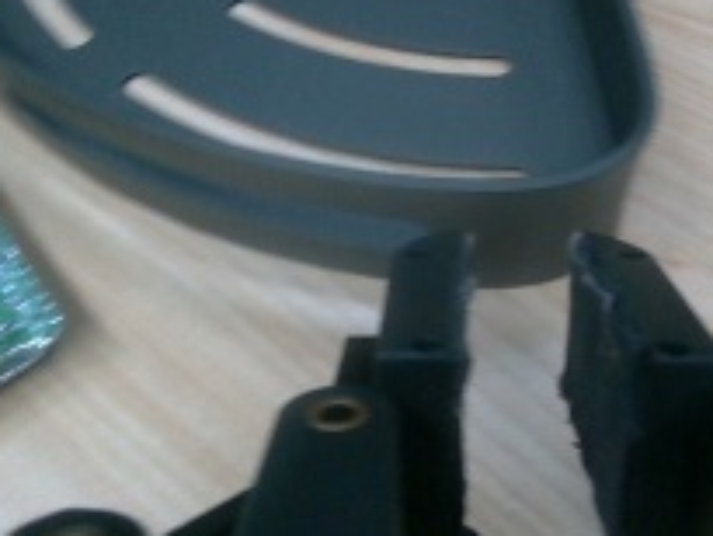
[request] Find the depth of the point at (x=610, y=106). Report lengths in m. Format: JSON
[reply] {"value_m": 0.193}
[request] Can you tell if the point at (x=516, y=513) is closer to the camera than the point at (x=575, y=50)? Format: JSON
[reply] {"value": true}
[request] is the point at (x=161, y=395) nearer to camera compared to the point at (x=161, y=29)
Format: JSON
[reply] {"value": true}
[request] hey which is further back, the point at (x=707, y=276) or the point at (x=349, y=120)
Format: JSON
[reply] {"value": "point at (x=349, y=120)"}
